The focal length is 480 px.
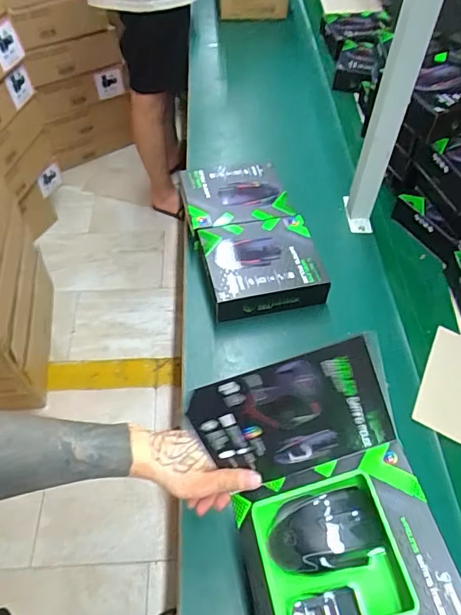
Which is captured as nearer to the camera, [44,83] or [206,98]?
[206,98]

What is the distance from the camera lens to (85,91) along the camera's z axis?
1.857 meters

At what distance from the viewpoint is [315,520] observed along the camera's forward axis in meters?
0.475

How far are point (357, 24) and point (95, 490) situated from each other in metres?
1.418

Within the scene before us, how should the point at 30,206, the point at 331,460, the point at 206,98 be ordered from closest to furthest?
the point at 331,460, the point at 206,98, the point at 30,206

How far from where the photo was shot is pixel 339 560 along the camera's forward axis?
1.507 ft

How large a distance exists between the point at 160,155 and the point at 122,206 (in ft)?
0.878

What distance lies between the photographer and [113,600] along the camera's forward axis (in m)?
1.155

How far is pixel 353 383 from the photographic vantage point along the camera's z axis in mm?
426

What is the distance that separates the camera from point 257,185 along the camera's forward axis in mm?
873

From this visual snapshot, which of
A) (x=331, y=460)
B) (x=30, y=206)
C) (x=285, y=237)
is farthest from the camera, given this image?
(x=30, y=206)

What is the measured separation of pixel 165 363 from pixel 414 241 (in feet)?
2.965

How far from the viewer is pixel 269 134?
3.759 ft

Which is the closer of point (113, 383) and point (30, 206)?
point (113, 383)

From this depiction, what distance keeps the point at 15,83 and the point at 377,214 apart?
45.92 inches

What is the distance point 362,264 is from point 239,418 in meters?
0.496

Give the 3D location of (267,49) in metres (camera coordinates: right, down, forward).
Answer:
(0.102, -0.718, 1.327)

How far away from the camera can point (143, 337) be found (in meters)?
1.590

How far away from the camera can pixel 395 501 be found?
453mm

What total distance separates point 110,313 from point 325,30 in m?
1.065

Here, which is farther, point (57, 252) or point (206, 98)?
point (57, 252)

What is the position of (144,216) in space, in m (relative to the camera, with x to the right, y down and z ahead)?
(-0.336, -0.355, 1.860)

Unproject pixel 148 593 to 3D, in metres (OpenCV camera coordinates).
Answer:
(-0.198, 0.694, 1.160)
